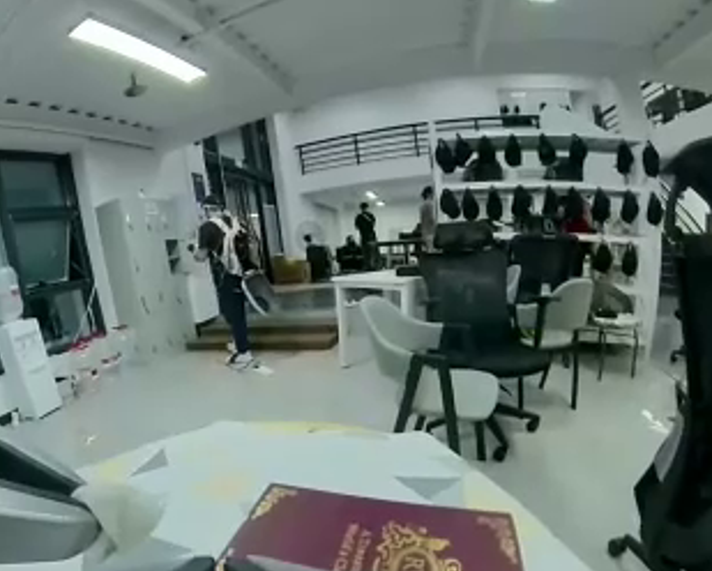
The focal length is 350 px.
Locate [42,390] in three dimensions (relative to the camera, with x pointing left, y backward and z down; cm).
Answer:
(247.4, -193.0, 71.6)

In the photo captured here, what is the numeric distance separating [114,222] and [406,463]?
3.668m

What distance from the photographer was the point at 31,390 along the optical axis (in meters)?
1.821

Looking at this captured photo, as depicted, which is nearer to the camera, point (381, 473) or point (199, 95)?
point (381, 473)

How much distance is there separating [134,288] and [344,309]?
2.103 metres

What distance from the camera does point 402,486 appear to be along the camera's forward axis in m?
0.363

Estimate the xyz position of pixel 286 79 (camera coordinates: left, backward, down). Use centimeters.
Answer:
(57.8, -363.2, -220.4)

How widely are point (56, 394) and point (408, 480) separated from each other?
3084 millimetres

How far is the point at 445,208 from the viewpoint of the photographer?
3.161 meters

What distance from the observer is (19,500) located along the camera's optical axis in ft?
0.232

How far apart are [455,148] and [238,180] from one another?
10.924 feet

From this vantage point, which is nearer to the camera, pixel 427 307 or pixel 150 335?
pixel 427 307

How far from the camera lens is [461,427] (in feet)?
6.121

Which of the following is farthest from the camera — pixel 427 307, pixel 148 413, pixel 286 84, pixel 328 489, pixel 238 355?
pixel 286 84

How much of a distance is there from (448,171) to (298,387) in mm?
2179

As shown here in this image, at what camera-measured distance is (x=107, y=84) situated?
8.568ft

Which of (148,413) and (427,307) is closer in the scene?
(427,307)

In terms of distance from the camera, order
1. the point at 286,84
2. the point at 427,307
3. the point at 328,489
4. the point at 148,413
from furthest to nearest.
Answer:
1. the point at 286,84
2. the point at 148,413
3. the point at 427,307
4. the point at 328,489

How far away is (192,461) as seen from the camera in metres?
0.394

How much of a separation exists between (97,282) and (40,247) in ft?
2.412

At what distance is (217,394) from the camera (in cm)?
234.5

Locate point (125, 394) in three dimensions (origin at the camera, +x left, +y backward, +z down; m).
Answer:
(1.878, -2.334, 0.845)

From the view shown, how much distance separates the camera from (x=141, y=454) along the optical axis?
39.7cm
